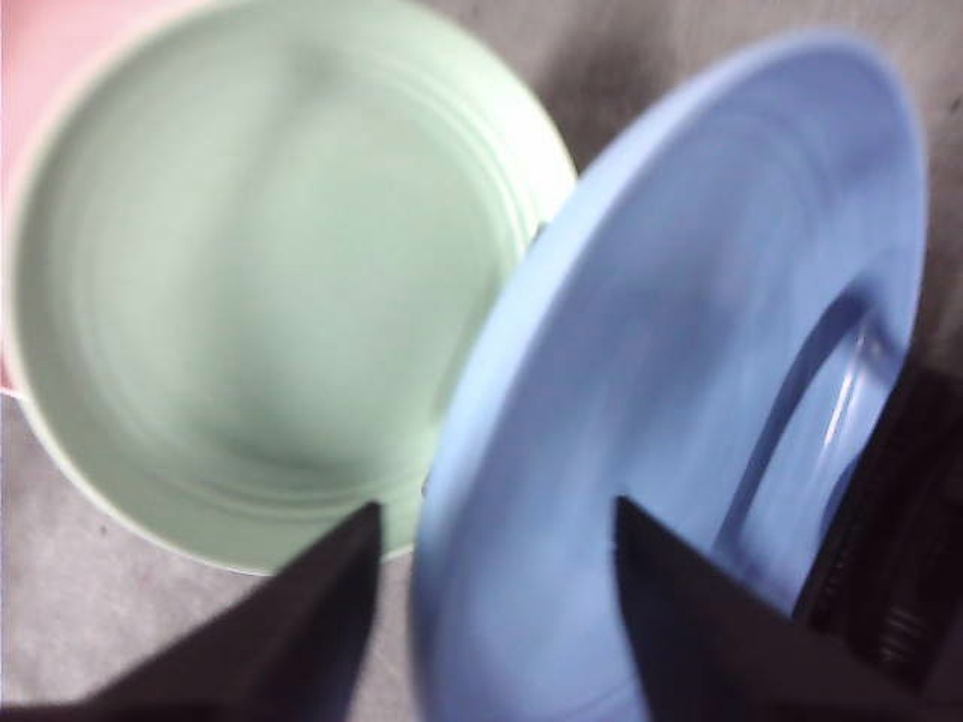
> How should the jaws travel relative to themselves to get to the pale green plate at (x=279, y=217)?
74 millimeters to the left / 33 millimeters up / 132 millimeters forward
